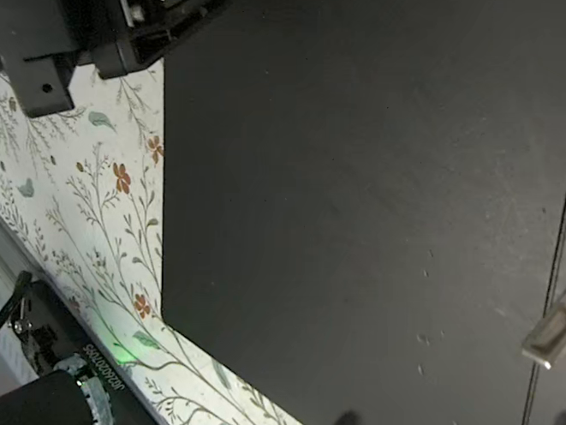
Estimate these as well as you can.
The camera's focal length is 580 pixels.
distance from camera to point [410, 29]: 0.213 metres
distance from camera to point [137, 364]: 0.442 metres
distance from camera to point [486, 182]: 0.204 metres
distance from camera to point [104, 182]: 0.421 metres
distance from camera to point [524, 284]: 0.202 metres
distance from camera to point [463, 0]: 0.192 metres
